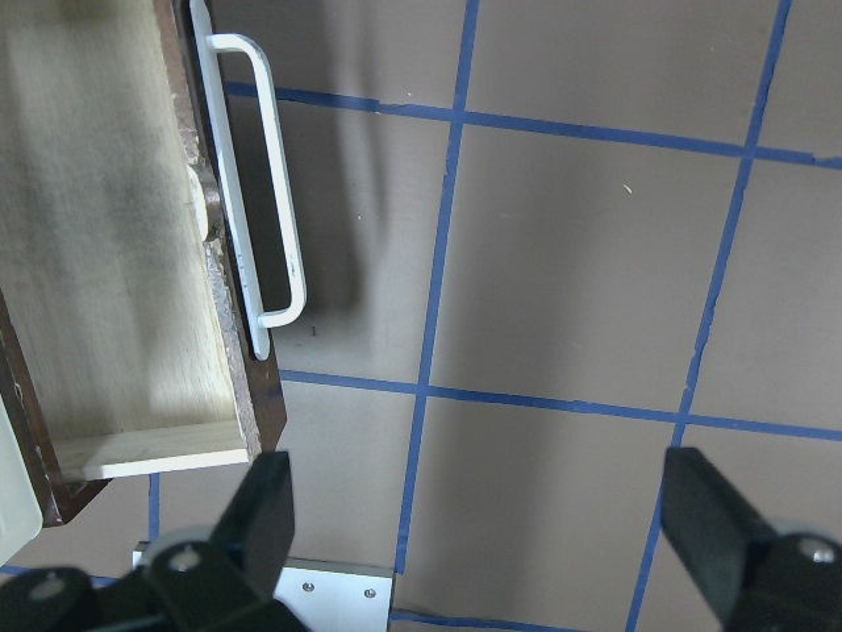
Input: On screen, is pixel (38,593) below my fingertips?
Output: yes
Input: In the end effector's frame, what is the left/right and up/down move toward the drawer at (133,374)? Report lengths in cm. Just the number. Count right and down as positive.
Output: (-21.9, 5.5)
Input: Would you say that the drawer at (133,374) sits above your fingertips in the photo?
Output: yes
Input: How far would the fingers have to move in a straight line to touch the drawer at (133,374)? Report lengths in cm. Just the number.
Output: 33.4
